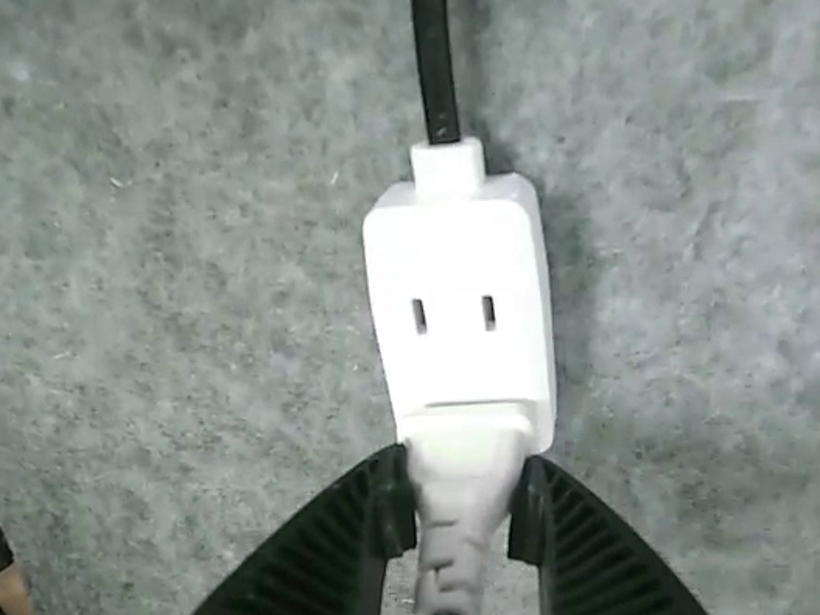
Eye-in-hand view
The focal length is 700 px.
For a two-finger grasp, how wide is the white plug at [456, 270]?
A. 14 mm
B. 28 mm
Answer: B
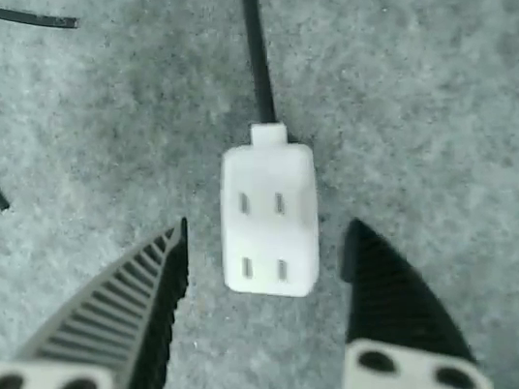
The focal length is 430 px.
For a two-finger grasp, how wide is the white rectangular outlet socket block at [269, 201]?
A. 32 mm
B. 45 mm
Answer: A
